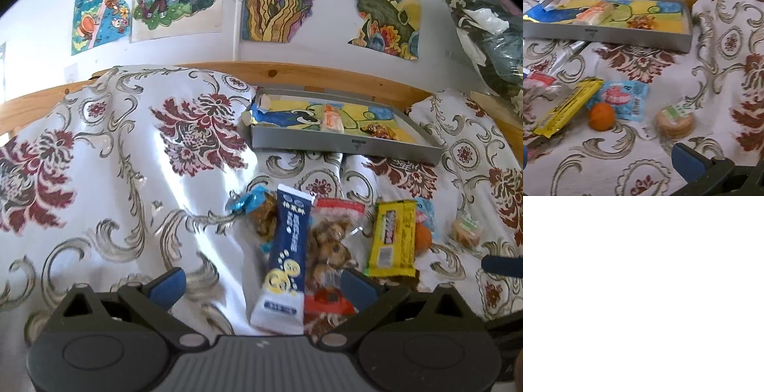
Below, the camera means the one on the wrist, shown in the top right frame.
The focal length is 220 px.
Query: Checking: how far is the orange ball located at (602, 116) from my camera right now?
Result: 28.3 cm
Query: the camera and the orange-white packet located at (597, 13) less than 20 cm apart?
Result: no
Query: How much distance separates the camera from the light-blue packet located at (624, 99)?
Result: 32.3 cm
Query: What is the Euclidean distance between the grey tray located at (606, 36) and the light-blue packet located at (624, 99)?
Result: 13.5 cm
